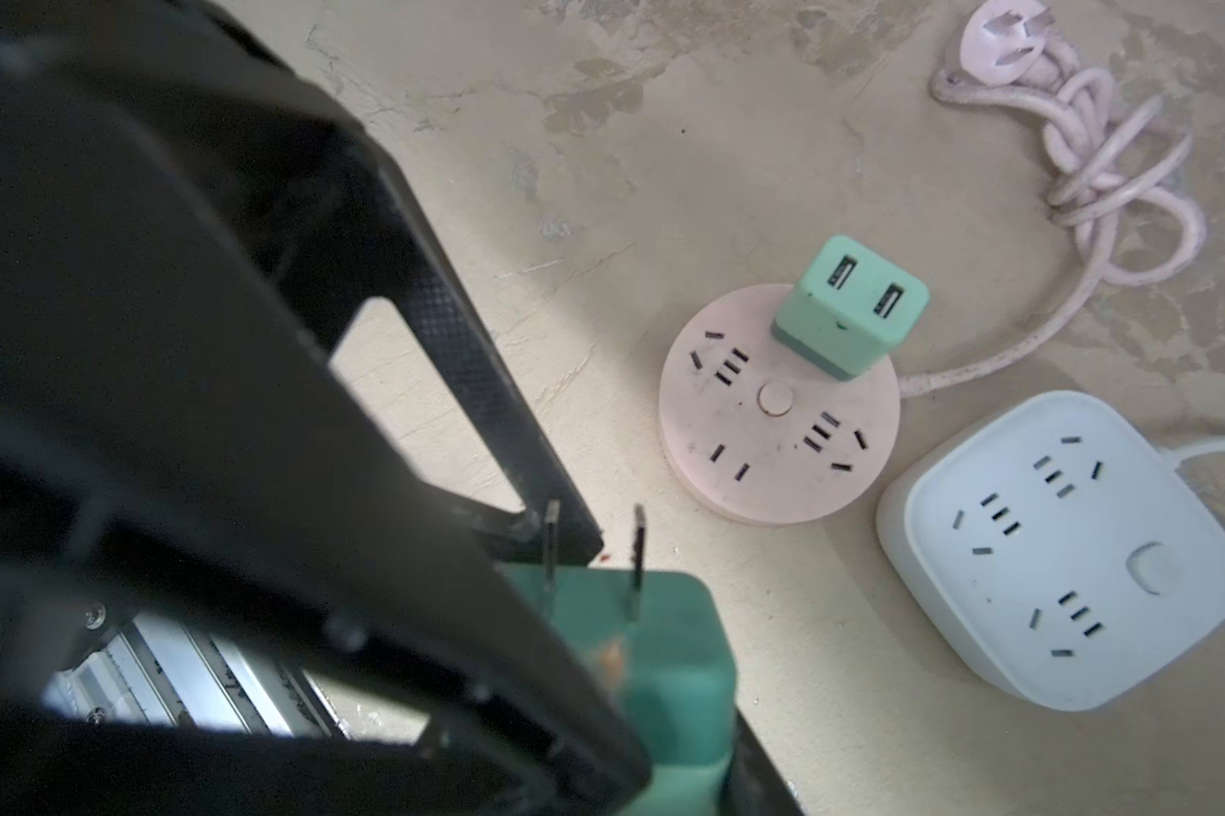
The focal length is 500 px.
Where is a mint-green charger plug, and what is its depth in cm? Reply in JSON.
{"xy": [850, 313], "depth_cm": 17.4}
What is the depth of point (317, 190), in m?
0.07
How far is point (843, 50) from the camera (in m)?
0.27
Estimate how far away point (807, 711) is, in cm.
22.1
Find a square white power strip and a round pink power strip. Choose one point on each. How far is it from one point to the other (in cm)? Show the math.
Square white power strip: pixel (1067, 563), depth ≈ 19.1 cm
Round pink power strip: pixel (776, 436), depth ≈ 21.4 cm
Difference in the image plane ≈ 11.2 cm
Depth difference = 21.4 − 19.1 = 2.3 cm
Straight-line distance = √(difference in the image plane² + depth difference²) = √(11.2² + 2.3²) = 11.4 cm
